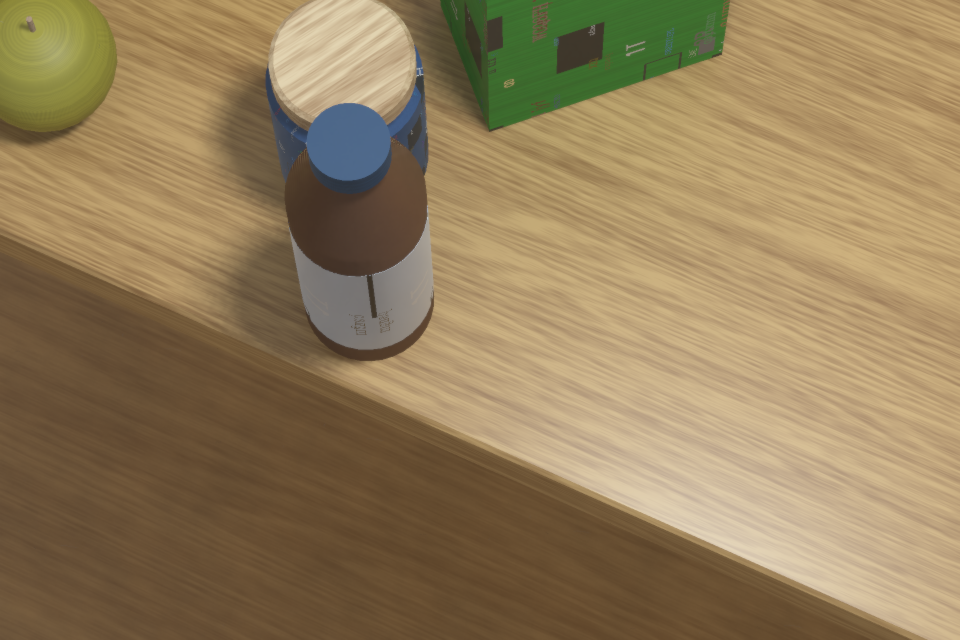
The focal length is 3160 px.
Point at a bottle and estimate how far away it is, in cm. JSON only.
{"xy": [360, 235], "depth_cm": 115.8}
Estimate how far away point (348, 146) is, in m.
1.128
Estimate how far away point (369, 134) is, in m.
1.129
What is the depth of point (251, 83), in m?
1.320
